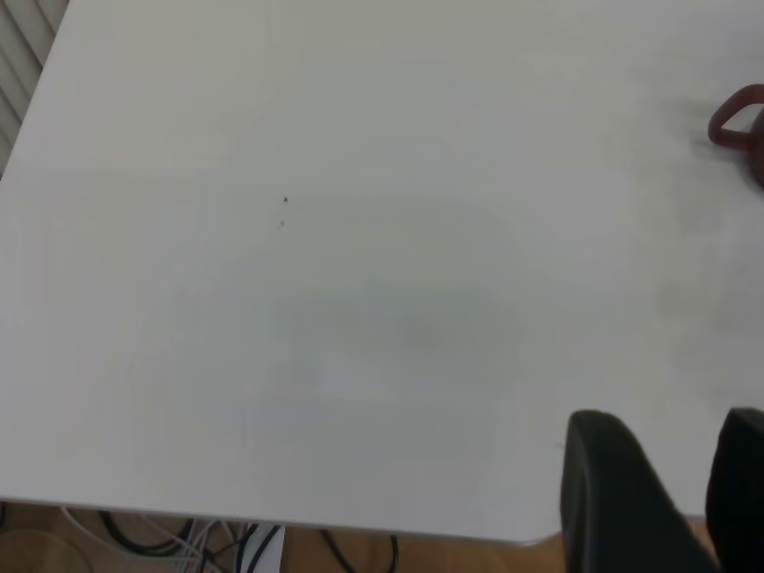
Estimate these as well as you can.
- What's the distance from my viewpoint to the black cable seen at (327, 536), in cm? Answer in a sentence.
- Measured from the camera, the black cable seen at (327, 536) is 133.6 cm away.
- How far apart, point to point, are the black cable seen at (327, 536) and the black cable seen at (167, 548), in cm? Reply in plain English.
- Straight-line distance, the black cable seen at (327, 536) to the black cable seen at (167, 548): 29.6 cm.
